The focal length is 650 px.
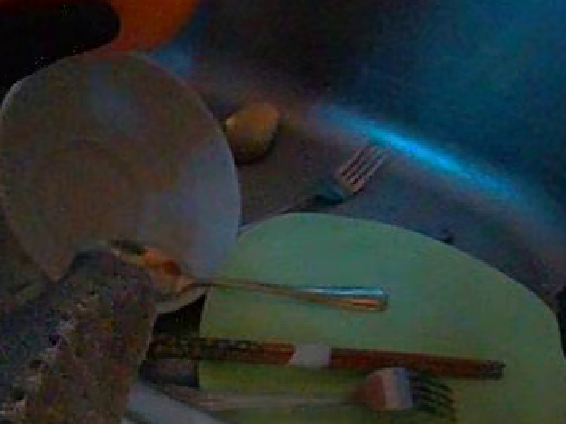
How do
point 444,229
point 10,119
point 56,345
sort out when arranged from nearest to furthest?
point 56,345, point 10,119, point 444,229

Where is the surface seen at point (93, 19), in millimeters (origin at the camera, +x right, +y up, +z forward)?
(-71, 73, 246)

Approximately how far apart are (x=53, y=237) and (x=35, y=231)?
1.3 centimetres

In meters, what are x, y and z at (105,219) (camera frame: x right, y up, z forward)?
(-0.106, -0.005, 0.391)

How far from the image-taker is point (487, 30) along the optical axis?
0.42 m

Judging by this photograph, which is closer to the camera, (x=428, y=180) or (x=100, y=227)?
(x=100, y=227)

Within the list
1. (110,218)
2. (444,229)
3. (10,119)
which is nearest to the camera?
(10,119)

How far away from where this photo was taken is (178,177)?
1.380 ft

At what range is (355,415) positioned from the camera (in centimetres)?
34.9

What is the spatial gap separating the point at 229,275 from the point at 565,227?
234mm

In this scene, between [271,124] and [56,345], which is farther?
[271,124]

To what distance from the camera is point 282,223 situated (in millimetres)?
439

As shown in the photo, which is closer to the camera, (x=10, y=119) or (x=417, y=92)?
(x=10, y=119)

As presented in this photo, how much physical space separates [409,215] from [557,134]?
0.385 ft

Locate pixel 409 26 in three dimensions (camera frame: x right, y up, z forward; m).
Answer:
(0.090, 0.131, 0.447)

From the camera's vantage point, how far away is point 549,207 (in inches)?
17.52

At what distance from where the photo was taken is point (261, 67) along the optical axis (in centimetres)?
51.8

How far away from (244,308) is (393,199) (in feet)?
0.51

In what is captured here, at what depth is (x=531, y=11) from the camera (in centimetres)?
40.2

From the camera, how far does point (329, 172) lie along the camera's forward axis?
495 millimetres

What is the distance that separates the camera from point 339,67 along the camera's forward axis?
1.609 ft

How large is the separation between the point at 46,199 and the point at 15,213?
0.03 m
